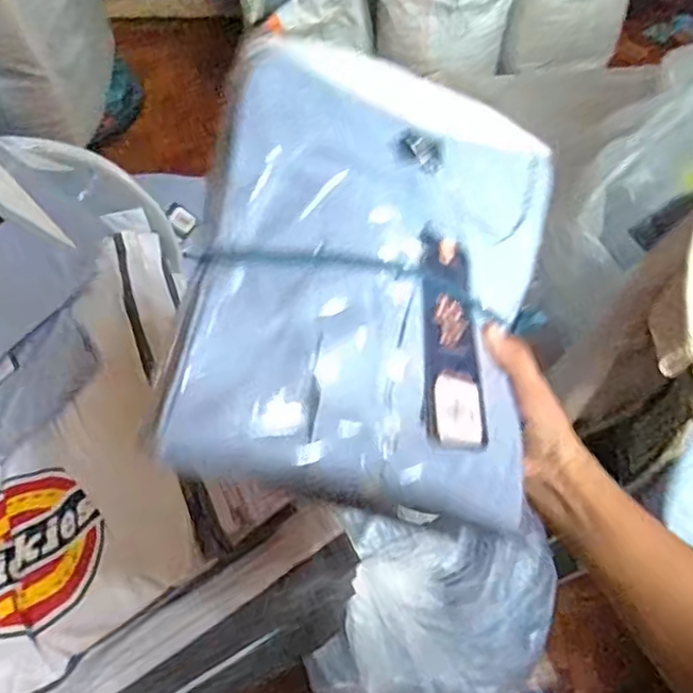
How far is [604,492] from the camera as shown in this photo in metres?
0.422

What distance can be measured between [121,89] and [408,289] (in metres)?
1.675

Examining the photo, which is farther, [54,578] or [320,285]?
[54,578]

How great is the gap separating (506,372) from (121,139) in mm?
1680

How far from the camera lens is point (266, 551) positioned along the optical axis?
0.670 metres

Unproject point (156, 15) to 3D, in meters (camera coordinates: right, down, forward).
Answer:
(-0.520, -0.908, 1.876)

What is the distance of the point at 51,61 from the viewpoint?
58.54 inches

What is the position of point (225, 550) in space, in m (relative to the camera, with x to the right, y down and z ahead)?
(-0.095, 0.161, 0.545)

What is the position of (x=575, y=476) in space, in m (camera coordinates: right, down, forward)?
(0.141, 0.080, 0.424)

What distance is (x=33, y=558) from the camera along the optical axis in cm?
61.5

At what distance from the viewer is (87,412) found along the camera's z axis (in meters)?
0.598

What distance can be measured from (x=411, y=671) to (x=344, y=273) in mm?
794

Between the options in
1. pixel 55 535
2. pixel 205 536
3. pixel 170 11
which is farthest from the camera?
pixel 170 11

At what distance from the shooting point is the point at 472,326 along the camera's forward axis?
1.309ft

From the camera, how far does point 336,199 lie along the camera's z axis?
0.385 m

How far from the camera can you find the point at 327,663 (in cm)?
95.4

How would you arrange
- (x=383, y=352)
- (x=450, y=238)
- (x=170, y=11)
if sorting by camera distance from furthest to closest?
(x=170, y=11) > (x=450, y=238) > (x=383, y=352)

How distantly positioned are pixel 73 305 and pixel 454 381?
0.388 meters

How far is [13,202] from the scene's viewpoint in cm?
62.8

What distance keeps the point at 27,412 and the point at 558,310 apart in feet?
2.380

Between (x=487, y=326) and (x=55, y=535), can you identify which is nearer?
(x=487, y=326)

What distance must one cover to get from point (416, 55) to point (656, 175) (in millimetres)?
729

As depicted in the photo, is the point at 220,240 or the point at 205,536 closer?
the point at 220,240
